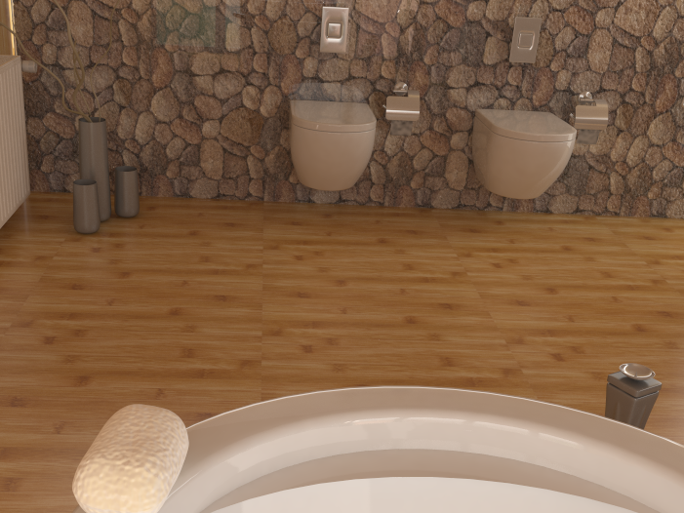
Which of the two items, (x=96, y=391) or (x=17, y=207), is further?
(x=17, y=207)

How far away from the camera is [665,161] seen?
4.36 metres

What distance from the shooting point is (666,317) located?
10.8 ft

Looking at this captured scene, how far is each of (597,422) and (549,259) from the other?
2.70 meters

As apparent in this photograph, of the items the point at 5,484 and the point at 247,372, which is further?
the point at 247,372

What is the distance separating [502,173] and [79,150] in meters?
1.85

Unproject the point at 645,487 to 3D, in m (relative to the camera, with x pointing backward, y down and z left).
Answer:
(-1.08, 0.29, -0.37)

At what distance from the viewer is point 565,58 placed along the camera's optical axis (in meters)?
4.13

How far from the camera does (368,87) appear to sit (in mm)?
4107

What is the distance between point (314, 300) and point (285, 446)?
211 centimetres

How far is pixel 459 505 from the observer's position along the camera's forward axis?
1.17 metres

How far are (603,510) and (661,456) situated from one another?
10cm

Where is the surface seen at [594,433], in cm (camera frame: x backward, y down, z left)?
(-112, 23, -33)

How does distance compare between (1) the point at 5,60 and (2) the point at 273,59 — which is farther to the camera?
(2) the point at 273,59

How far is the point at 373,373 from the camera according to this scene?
2.69 m

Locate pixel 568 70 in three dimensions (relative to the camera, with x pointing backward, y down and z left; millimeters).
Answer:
(-4157, -866, -1055)

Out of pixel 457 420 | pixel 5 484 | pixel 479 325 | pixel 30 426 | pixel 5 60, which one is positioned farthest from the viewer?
pixel 5 60

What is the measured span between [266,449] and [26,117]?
339 centimetres

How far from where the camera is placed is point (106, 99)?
402 centimetres

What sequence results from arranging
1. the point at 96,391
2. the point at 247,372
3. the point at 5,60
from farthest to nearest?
the point at 5,60
the point at 247,372
the point at 96,391

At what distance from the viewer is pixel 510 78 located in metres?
4.15

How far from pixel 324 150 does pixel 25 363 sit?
162 cm

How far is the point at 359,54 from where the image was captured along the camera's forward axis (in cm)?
405
